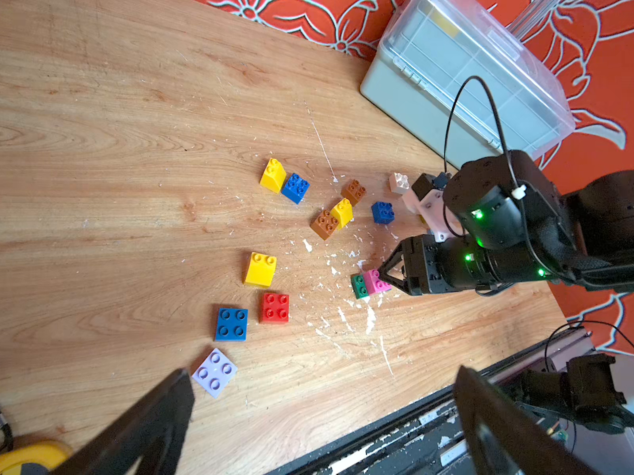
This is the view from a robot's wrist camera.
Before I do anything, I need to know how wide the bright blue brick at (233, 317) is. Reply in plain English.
Best guess: 3.2 cm.

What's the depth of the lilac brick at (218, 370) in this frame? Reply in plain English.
About 27.1 cm.

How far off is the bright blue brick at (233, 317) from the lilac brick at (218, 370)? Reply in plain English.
About 5.0 cm apart.

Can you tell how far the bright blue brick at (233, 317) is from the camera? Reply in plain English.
Roughly 29.7 cm.

